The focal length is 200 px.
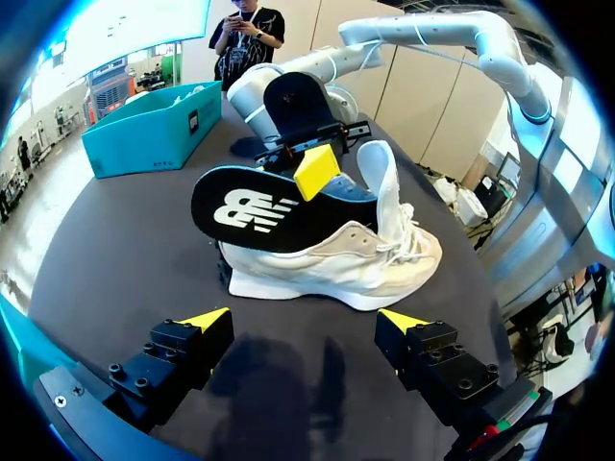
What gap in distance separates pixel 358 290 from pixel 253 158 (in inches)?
13.69

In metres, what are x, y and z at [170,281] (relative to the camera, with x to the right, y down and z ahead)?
(-0.169, 0.059, 0.209)

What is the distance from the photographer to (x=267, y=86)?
17.6cm

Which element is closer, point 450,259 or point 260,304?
point 260,304

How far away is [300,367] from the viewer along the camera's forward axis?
0.177 meters

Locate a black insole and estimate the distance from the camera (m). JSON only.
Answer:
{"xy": [251, 206], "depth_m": 0.140}

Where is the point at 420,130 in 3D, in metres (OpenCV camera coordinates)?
(1.350, -1.233, 1.887)

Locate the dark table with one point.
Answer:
[125, 249]

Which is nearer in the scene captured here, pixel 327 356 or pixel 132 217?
pixel 327 356

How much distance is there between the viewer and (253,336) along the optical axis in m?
0.191

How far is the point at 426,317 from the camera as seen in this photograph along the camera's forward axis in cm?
23.1

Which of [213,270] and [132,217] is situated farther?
[132,217]

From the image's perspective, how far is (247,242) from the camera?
0.158 meters

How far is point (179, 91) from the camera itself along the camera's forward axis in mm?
460

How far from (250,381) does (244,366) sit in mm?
18

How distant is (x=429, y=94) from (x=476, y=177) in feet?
4.610

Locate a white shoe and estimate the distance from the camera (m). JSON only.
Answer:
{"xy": [356, 265], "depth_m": 0.193}

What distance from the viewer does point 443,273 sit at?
0.288 metres

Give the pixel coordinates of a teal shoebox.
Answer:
[135, 134]

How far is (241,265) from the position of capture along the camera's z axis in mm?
194

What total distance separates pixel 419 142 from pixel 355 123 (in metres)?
2.488
